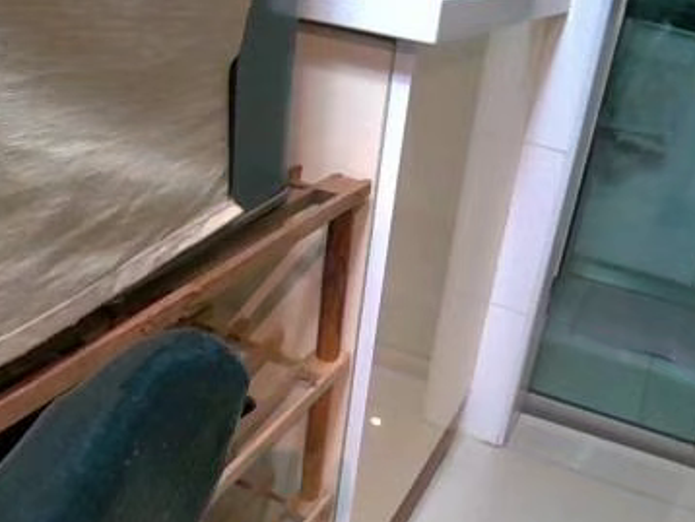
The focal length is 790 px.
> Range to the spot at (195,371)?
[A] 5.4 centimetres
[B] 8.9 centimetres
B
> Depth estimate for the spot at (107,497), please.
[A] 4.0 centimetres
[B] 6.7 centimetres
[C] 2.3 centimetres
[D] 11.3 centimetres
B
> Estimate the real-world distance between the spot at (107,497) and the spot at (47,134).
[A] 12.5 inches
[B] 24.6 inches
A
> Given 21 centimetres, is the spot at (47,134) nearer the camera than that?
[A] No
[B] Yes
A
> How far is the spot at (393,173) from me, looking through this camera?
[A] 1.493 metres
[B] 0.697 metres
B
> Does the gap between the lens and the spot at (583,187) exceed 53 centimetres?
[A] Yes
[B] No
A
